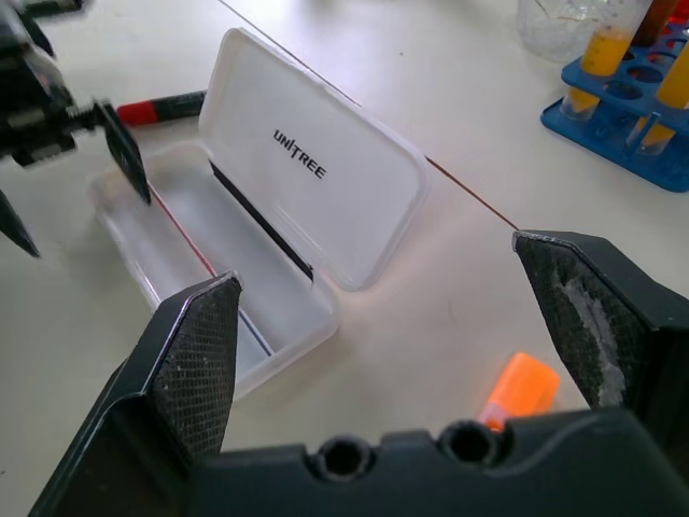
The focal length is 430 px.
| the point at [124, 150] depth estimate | 10.7 in |
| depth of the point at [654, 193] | 14.2 in |
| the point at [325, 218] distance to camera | 9.5 in |
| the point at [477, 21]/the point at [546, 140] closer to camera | The point at [546, 140] |
